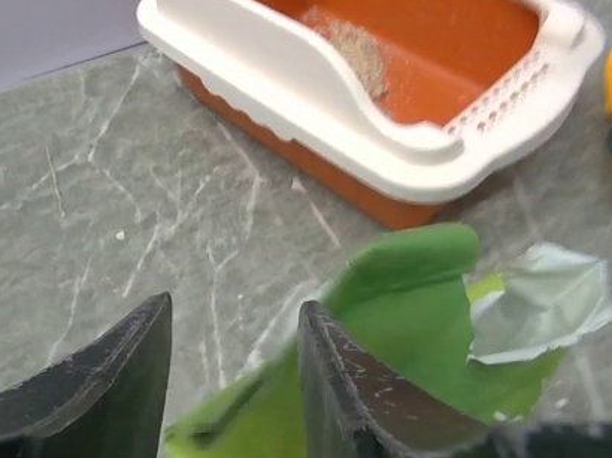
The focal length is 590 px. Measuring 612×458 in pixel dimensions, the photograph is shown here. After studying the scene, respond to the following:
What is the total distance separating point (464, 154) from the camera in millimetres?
449

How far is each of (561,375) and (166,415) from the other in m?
0.306

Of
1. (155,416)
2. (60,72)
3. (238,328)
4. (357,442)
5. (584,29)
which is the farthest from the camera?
(60,72)

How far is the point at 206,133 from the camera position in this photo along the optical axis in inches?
24.59

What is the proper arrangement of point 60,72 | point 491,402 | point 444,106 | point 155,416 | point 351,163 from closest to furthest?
1. point 155,416
2. point 491,402
3. point 351,163
4. point 444,106
5. point 60,72

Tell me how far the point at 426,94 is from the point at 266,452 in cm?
52.1

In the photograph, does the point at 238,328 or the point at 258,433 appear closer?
the point at 258,433

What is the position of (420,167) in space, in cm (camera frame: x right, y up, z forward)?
(8.3, 4.5, 43.7)

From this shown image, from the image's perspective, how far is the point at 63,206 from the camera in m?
0.564

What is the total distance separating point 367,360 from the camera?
10.2cm

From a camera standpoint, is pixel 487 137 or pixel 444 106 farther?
pixel 444 106

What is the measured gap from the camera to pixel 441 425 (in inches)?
2.86

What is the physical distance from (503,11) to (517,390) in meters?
0.441

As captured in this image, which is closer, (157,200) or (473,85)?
(157,200)

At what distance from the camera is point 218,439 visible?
19.4 cm

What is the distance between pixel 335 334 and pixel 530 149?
15.90 inches

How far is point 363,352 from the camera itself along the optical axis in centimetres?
10.6

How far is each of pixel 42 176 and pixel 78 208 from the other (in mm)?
64

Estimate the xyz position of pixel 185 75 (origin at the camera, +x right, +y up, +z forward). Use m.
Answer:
(-0.131, 0.167, 0.627)

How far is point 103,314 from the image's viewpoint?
49.0 centimetres

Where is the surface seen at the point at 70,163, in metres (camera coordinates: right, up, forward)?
(-0.248, 0.069, 0.599)

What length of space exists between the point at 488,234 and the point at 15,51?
0.565m

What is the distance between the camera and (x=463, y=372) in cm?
22.9
